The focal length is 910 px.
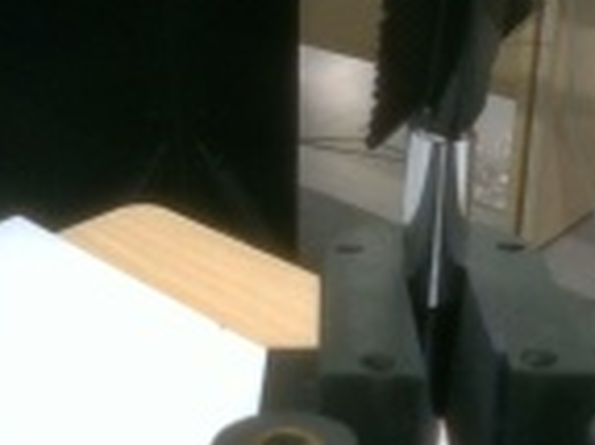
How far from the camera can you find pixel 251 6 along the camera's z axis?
1342 millimetres

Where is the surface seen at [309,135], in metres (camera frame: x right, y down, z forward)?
(0.039, -0.242, 2.526)

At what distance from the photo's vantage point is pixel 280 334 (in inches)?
19.83

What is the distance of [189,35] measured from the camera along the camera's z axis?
128.4cm

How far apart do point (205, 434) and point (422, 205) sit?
1.040 feet

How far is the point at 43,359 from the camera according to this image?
455 mm

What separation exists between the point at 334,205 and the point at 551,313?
208.0 cm

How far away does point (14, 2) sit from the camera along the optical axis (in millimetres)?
1064

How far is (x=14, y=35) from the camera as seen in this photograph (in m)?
1.07

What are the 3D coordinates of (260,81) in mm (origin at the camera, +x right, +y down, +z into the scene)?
(-55, -217, 1397)

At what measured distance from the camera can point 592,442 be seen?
70mm

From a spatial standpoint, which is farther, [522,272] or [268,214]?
[268,214]

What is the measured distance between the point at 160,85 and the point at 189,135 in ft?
0.31

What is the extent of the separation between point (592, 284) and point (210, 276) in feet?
4.69

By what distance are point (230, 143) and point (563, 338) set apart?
1.33 meters

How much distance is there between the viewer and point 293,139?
148.5 cm

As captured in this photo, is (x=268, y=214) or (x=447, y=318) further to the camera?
(x=268, y=214)

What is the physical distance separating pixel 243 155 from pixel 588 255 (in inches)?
34.86

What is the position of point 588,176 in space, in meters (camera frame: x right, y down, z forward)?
(0.649, -0.102, 1.984)

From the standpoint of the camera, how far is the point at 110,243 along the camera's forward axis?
0.60m
